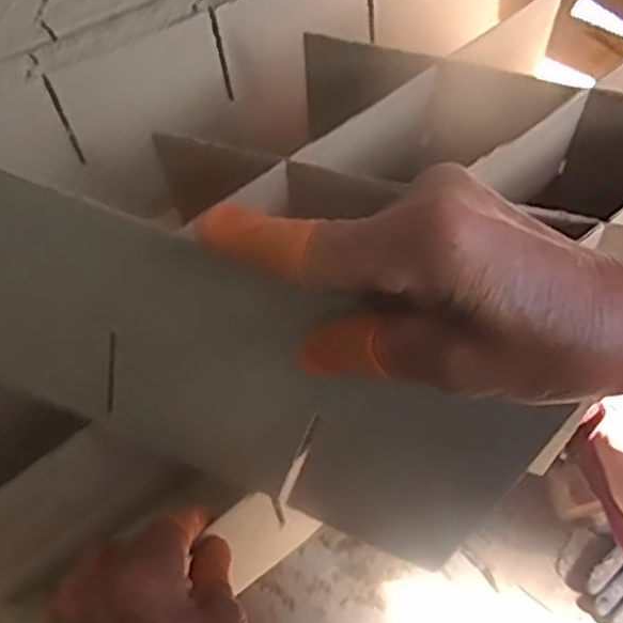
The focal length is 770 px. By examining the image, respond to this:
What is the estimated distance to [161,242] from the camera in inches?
10.82

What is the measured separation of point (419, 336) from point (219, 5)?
14.54 inches

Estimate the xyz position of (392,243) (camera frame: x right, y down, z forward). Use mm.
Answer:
(23, -18, 228)

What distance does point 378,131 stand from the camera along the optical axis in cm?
54.0

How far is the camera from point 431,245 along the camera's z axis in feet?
0.728

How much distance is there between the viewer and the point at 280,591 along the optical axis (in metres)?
0.814

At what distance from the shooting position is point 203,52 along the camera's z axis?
1.805ft

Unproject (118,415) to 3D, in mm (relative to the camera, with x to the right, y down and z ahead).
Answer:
(-91, 50, 357)

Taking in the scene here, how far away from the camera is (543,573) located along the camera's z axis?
2.610 ft

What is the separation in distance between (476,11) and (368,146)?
17.7 centimetres

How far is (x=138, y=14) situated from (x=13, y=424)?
279 millimetres

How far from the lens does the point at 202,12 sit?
53.1 cm

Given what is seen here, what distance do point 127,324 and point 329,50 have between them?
0.276 metres

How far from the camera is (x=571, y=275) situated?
0.235 m

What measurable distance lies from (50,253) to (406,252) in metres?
0.143

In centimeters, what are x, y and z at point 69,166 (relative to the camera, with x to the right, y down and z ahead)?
(-17.1, -9.9, 56.1)

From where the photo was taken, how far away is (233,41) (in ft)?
1.814
